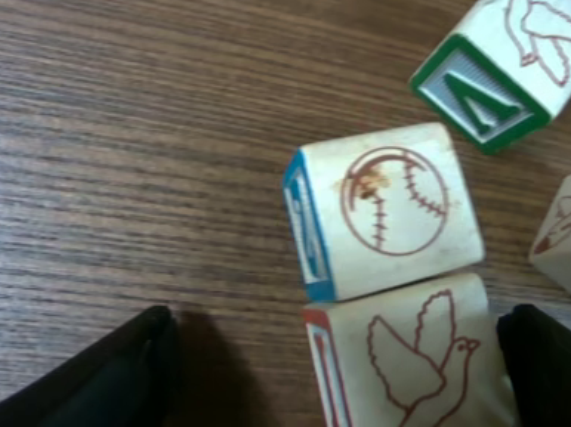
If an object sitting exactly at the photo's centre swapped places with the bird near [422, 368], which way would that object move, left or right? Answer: Right
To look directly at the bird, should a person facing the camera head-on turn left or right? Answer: Left
